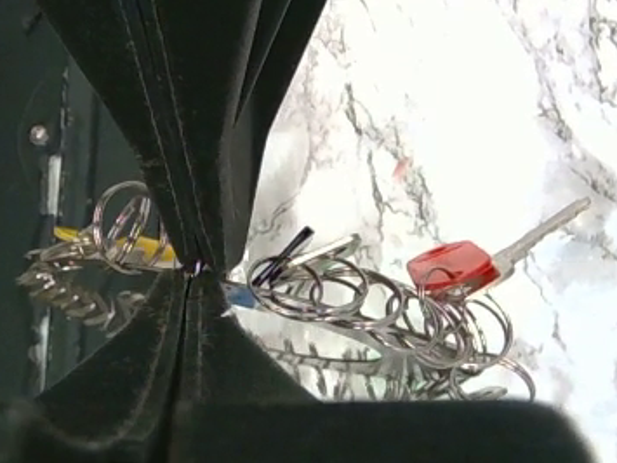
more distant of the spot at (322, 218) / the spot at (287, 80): The spot at (322, 218).
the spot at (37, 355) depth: 36 centimetres.
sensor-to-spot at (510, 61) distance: 37 centimetres.
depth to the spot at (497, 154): 36 centimetres.
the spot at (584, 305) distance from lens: 34 centimetres.
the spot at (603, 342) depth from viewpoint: 33 centimetres.
